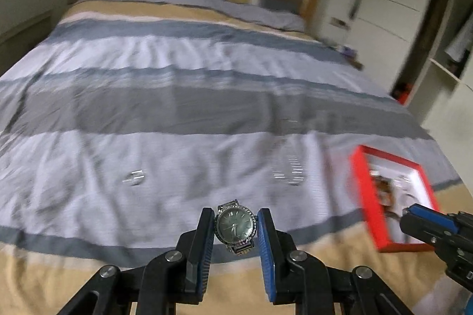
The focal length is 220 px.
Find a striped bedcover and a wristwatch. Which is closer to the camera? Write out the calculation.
Striped bedcover: pixel (186, 95), depth ≈ 41.9 cm
Wristwatch: pixel (235, 223), depth ≈ 11.1 cm
Comparison: 11.1 < 41.9
Closer: wristwatch
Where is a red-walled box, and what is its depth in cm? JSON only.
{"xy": [382, 235], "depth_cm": 24.4}
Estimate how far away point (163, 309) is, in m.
0.047
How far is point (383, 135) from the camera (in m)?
0.487
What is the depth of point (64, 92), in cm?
35.4
